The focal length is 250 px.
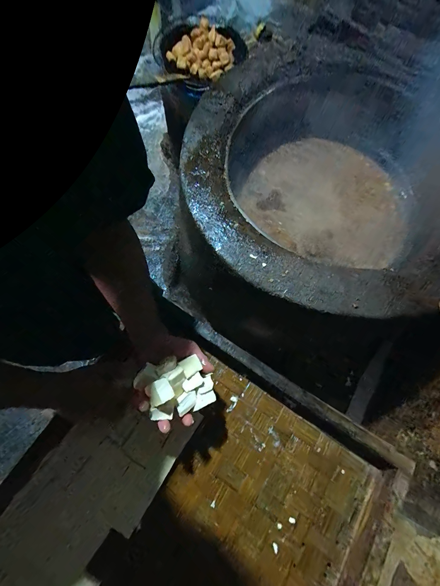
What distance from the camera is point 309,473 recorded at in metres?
0.473

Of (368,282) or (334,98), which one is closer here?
(368,282)

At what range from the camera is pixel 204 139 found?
755 mm

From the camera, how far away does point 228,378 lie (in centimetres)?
53.5

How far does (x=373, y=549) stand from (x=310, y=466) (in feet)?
0.454

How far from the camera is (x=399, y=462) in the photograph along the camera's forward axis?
1.411 feet

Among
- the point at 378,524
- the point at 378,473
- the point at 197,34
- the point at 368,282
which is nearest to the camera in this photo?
the point at 378,524

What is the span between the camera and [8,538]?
0.419 metres

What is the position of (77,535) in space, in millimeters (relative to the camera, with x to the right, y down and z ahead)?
(-254, 431, 436)

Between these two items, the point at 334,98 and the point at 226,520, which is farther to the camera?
the point at 334,98

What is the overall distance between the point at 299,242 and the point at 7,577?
3.576 feet

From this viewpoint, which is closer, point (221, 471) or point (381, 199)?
point (221, 471)

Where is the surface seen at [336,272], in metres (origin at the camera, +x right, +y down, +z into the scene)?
(0.316, -0.056, 0.665)

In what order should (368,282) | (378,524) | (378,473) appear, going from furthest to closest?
(368,282) → (378,473) → (378,524)

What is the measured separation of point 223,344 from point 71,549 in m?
0.439

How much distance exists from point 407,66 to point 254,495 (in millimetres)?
1210

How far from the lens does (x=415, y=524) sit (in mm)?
515

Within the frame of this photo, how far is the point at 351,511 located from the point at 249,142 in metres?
1.216

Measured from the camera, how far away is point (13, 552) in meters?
0.413

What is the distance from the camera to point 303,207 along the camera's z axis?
97.3 centimetres

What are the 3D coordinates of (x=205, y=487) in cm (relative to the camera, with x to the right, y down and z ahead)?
(-2.7, 37.1, 46.6)

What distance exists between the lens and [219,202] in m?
0.706

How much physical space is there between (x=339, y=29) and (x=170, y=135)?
0.732 m
